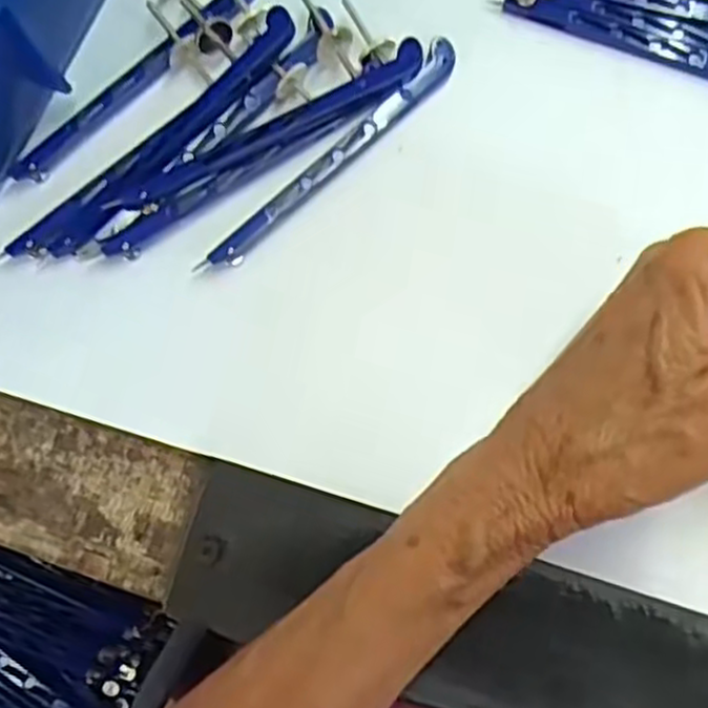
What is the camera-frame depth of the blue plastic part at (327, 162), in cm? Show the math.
Edges: (225, 266), (453, 47)
Real span across the view ≈ 11.6 cm
Apparent span = sqrt((453 - 225)^2 + (266 - 47)^2) = 316 px
Focal length ≈ 790 px
Distance from the camera = focal length * real span / apparent span = 790 * 11.6 / 316 = 29.0 cm
